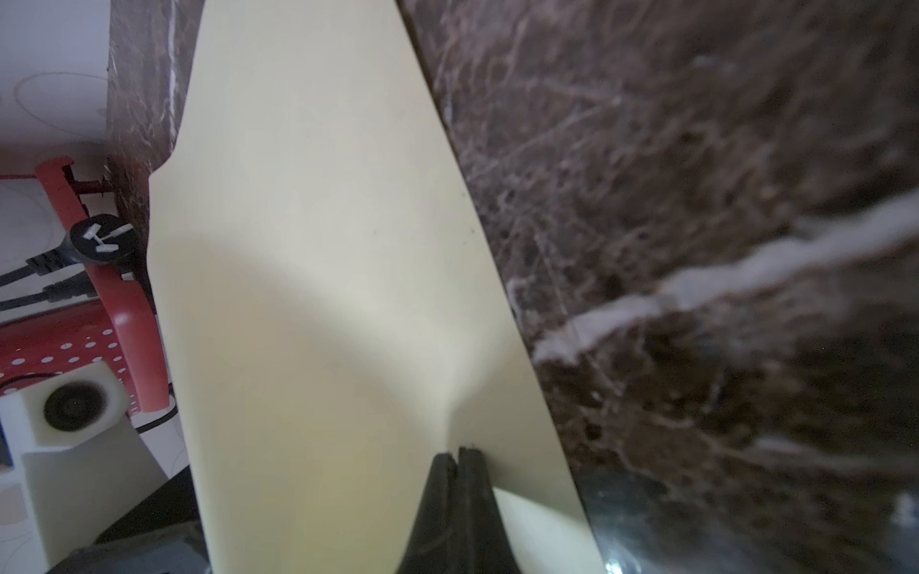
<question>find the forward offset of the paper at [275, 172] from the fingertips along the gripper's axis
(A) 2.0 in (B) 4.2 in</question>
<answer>A</answer>
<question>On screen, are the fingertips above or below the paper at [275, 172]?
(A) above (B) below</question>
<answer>B</answer>
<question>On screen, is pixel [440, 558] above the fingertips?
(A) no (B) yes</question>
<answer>A</answer>
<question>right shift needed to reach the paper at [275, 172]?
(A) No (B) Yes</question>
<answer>A</answer>
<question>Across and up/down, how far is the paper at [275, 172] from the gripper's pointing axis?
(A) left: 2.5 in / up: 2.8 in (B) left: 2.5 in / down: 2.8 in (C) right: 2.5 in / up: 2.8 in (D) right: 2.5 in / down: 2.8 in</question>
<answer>A</answer>
